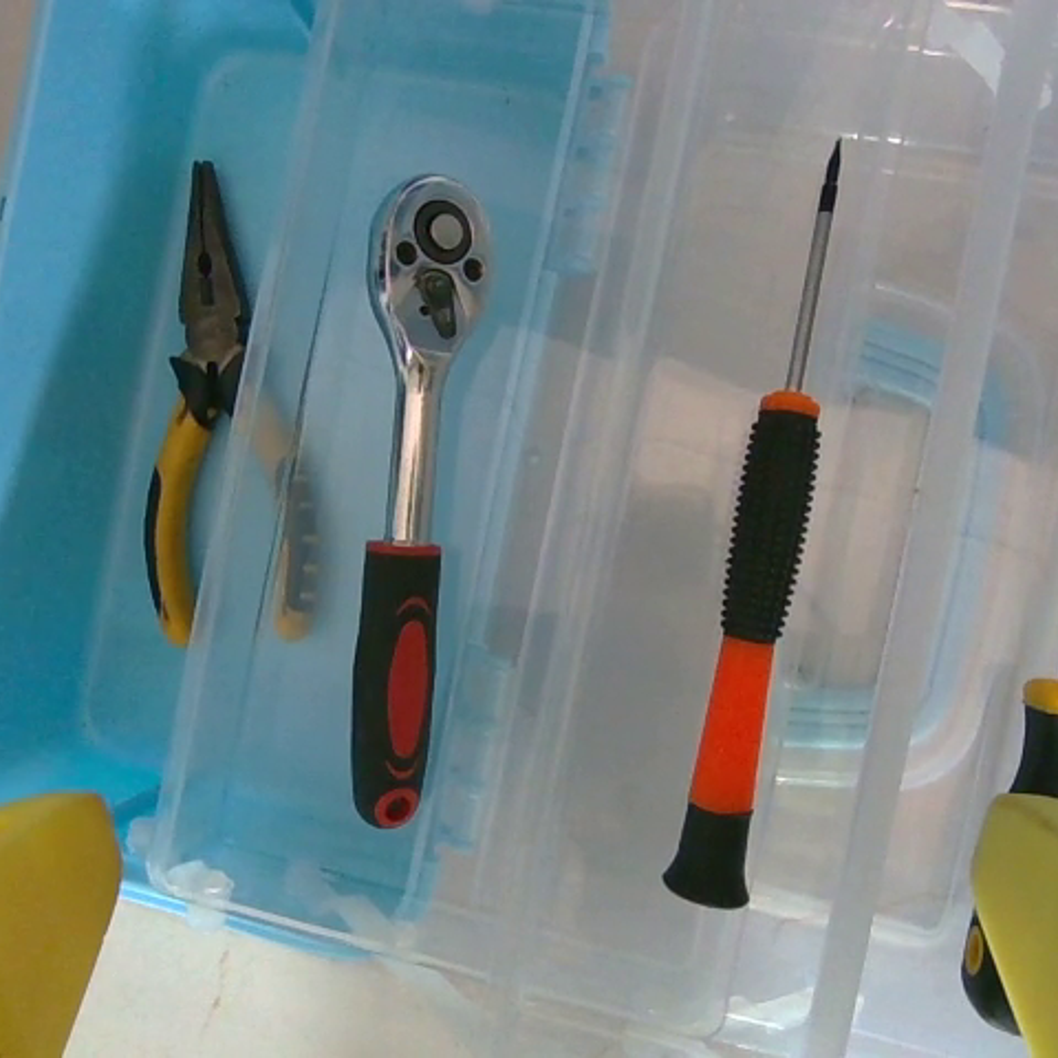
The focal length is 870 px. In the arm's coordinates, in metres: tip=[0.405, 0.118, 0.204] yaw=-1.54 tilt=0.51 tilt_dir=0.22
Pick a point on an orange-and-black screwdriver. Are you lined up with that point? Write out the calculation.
Orange-and-black screwdriver: at (759, 574)
Going straight down, the gripper lands at: (605, 655)
Error right in the image ≈ 0.033 m
Error up in the image ≈ 0.028 m
Image right, in the arm's axes = (cos(yaw), sin(yaw)) = (cos(-1.54), sin(-1.54)) = (0.031, -1.000)
Image up, in the arm's axes = (-sin(yaw), cos(yaw)) = (1.000, 0.031)
Move = error right × image right + error up × image up = 0.033 × (0.031, -1.000) + 0.028 × (1.000, 0.031) = (0.029, -0.032) m
New position = tip + move = (0.405, 0.118) + (0.029, -0.032) = (0.434, 0.086) m
Length of the move = √(0.029² + (-0.032)²) = 0.043 m
Lined up (within 0.02 m)? 0.043 ≥ 0.02, so no
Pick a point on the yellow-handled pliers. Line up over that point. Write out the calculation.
Yellow-handled pliers: at (197, 419)
Going straight down, the gripper lands at: (605, 655)
Error right in the image ≈ -0.134 m
Error up in the image ≈ 0.076 m
Image right, in the arm's axes = (cos(yaw), sin(yaw)) = (cos(-1.54), sin(-1.54)) = (0.031, -1.000)
Image up, in the arm's axes = (-sin(yaw), cos(yaw)) = (1.000, 0.031)
Move = error right × image right + error up × image up = -0.134 × (0.031, -1.000) + 0.076 × (1.000, 0.031) = (0.072, 0.136) m
New position = tip + move = (0.405, 0.118) + (0.072, 0.136) = (0.477, 0.254) m
Length of the move = √(0.072² + 0.136²) = 0.154 m
Already lined up (within 0.02 m)? 0.154 ≥ 0.02, so no
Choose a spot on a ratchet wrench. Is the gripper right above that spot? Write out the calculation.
Ratchet wrench: at (411, 505)
Going straight down, the gripper lands at: (605, 655)
Error right in the image ≈ -0.041 m
Error up in the image ≈ 0.042 m
Image right, in the arm's axes = (cos(yaw), sin(yaw)) = (cos(-1.54), sin(-1.54)) = (0.031, -1.000)
Image up, in the arm's axes = (-sin(yaw), cos(yaw)) = (1.000, 0.031)
Move = error right × image right + error up × image up = -0.041 × (0.031, -1.000) + 0.042 × (1.000, 0.031) = (0.041, 0.042) m
New position = tip + move = (0.405, 0.118) + (0.041, 0.042) = (0.446, 0.160) m
Length of the move = √(0.041² + 0.042²) = 0.059 m
Lined up (within 0.02 m)? 0.059 ≥ 0.02, so no
